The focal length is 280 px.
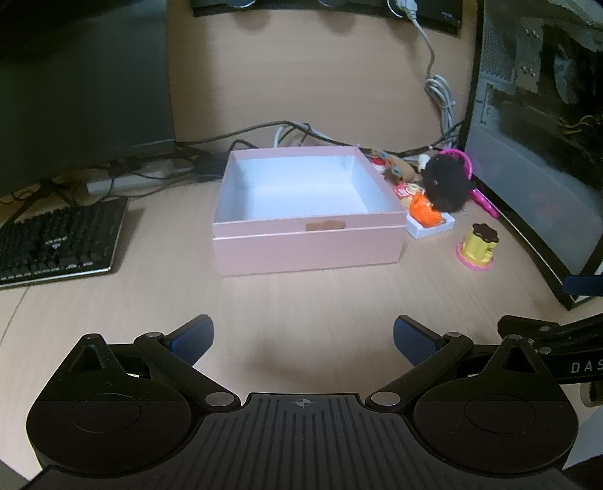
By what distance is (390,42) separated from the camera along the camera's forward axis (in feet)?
1.280

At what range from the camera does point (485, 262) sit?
0.296 metres

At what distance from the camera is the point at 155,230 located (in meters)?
0.355

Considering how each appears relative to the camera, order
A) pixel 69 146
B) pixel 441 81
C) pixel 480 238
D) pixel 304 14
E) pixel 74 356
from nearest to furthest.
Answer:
1. pixel 74 356
2. pixel 480 238
3. pixel 69 146
4. pixel 304 14
5. pixel 441 81

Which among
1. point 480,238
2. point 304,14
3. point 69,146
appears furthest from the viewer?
point 304,14

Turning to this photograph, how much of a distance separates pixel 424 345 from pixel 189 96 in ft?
1.676

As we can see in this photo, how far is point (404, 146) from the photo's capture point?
0.524m

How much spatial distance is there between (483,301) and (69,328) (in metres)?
0.456

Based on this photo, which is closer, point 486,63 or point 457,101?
point 486,63

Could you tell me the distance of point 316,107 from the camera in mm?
465

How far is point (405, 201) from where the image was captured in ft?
1.305

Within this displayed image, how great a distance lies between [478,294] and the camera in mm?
271

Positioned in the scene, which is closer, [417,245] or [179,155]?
[417,245]

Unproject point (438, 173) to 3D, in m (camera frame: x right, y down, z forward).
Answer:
(0.204, -0.113, 0.374)

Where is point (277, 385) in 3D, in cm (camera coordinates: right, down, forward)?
(-1.8, 10.5, 20.3)

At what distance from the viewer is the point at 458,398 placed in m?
0.055

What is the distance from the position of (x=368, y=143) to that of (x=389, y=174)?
4.30 inches

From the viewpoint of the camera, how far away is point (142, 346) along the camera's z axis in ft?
0.271

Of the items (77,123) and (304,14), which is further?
(304,14)

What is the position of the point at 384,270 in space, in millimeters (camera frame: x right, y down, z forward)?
(92, 22, 302)

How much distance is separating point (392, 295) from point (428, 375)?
0.697ft

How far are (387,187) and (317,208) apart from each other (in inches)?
4.38

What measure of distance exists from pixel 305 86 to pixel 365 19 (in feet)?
0.566
